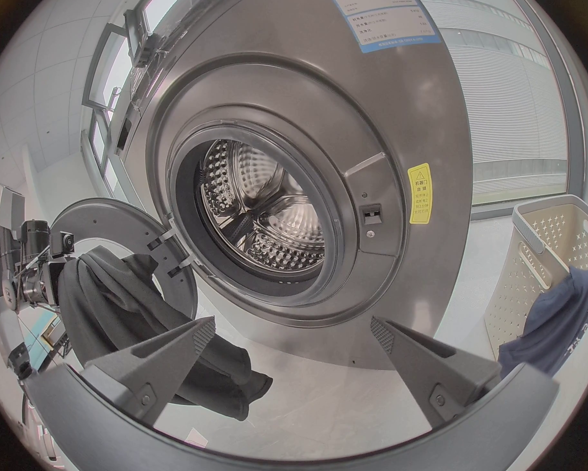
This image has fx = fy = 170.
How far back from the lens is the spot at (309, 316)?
11.8 inches
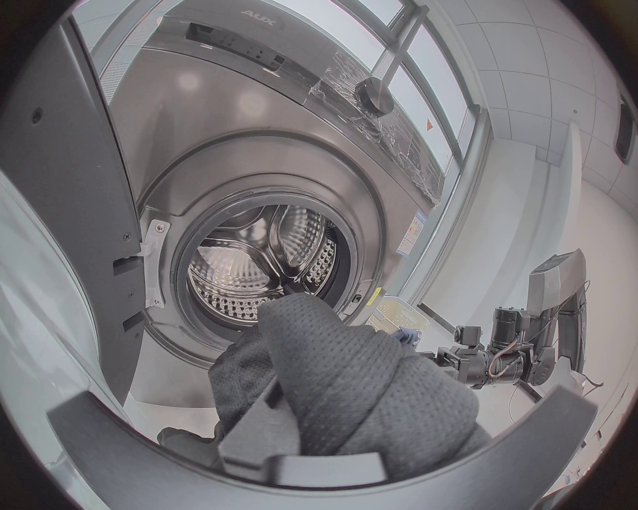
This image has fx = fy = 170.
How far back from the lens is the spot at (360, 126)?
7.9 inches
